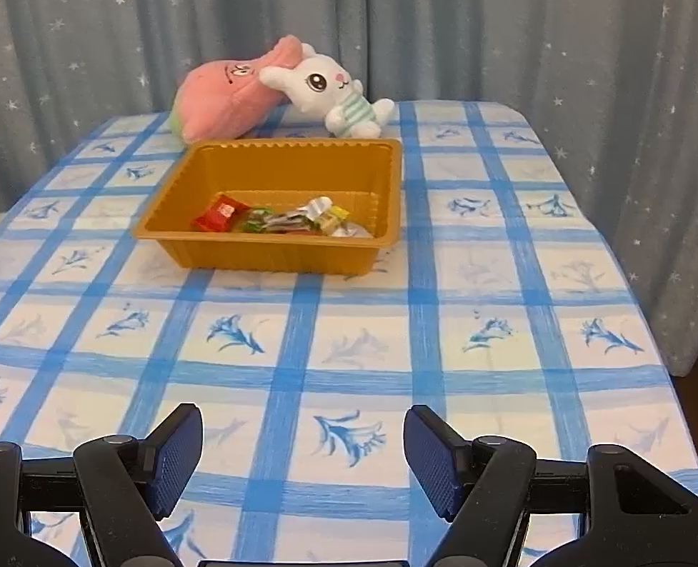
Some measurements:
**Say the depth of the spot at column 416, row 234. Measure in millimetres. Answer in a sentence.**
The camera is separated from the spot at column 416, row 234 by 601 millimetres.

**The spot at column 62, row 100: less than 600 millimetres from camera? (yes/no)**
no

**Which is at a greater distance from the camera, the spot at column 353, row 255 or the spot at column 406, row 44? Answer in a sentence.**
Comparing the spot at column 353, row 255 with the spot at column 406, row 44, the object at greater depth is the spot at column 406, row 44.

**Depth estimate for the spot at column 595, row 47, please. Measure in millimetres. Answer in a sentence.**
The estimated depth of the spot at column 595, row 47 from the camera is 870 millimetres.

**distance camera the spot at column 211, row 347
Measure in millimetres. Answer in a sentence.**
The estimated depth of the spot at column 211, row 347 from the camera is 475 millimetres.

